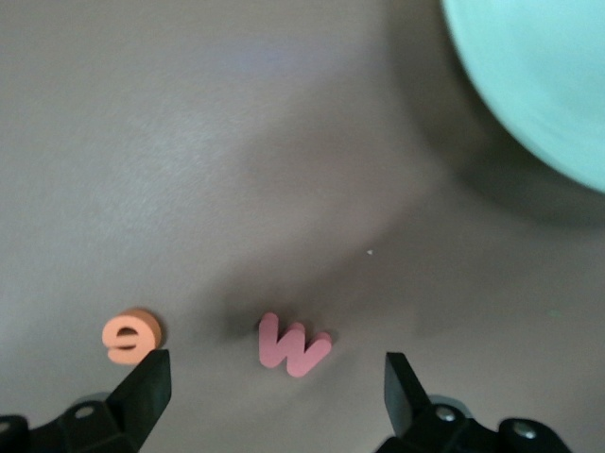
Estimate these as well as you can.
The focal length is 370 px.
From where the picture was taken, the point at (469, 295) is about 17 centimetres away.
The point at (77, 380) sits 19 centimetres from the camera.
The distance between the lens and the point at (318, 231) is 17 centimetres.
Seen from the camera, the point at (266, 106) lies at a depth of 16 centimetres.
distance from the point at (77, 380) to the point at (469, 295) is roughly 20 centimetres
